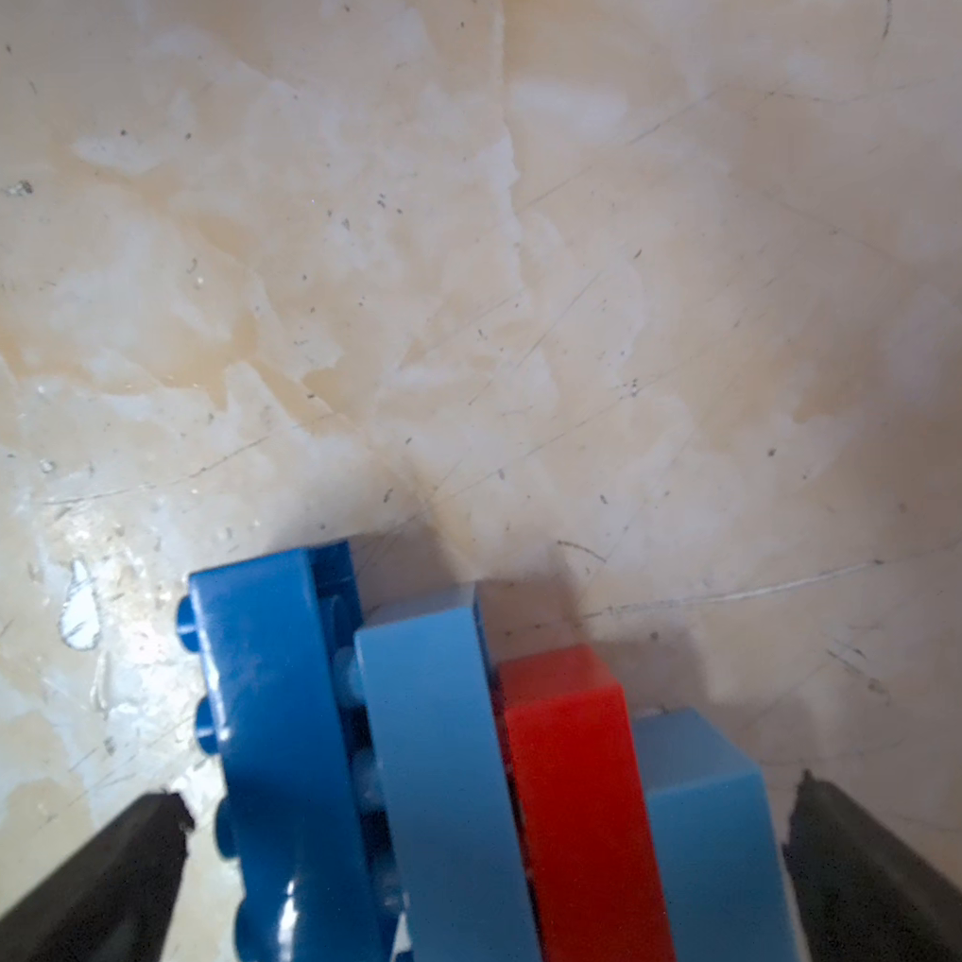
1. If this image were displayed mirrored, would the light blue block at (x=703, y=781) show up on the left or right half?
Left
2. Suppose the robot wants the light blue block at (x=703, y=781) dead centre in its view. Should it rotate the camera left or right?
Right
